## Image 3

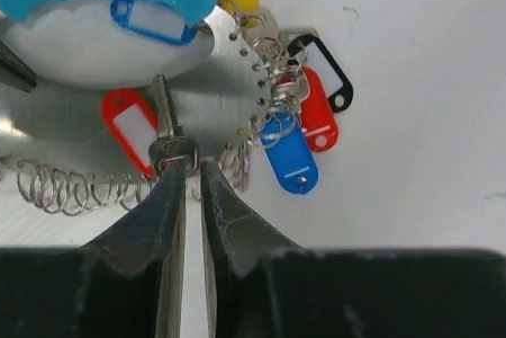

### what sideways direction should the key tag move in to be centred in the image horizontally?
right

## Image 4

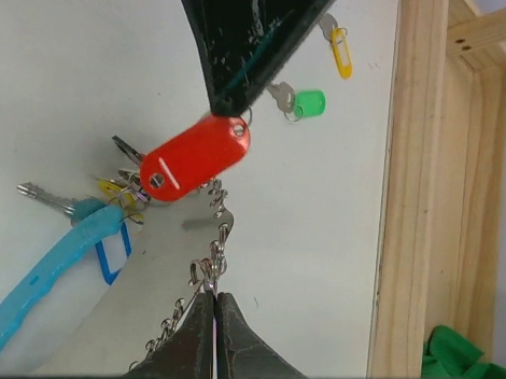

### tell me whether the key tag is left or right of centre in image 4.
right

